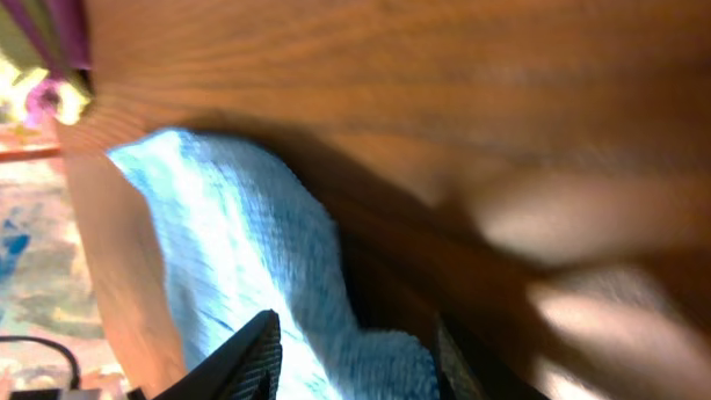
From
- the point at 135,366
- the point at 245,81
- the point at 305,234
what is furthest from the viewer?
the point at 135,366

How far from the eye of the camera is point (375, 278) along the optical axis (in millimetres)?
126

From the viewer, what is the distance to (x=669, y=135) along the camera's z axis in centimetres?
6.3

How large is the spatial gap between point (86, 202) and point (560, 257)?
0.716 metres

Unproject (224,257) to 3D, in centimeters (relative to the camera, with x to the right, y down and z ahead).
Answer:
(-7.3, 3.2, 20.8)

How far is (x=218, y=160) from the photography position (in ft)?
0.536

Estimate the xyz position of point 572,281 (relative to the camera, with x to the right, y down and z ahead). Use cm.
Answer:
(4.6, 1.7, 7.9)

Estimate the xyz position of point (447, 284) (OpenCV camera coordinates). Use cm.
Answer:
(2.5, 2.3, 10.4)

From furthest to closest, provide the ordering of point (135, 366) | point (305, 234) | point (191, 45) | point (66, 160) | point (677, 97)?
point (66, 160), point (135, 366), point (191, 45), point (305, 234), point (677, 97)

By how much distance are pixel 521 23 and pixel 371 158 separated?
2.10 inches

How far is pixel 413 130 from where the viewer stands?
0.101 metres

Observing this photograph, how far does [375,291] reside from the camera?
5.00 inches

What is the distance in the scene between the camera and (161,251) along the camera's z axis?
0.318 metres

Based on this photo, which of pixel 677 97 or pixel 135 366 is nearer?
pixel 677 97

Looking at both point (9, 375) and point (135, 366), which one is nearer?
point (135, 366)

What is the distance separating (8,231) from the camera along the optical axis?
92.9cm

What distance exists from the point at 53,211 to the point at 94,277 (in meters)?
0.349

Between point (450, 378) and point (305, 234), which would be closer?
point (450, 378)

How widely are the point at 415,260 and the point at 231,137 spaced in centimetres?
11.2

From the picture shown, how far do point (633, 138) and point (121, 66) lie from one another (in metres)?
0.339

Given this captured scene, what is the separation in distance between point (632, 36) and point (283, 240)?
0.107 meters

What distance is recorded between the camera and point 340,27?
112 millimetres

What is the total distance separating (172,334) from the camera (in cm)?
35.5
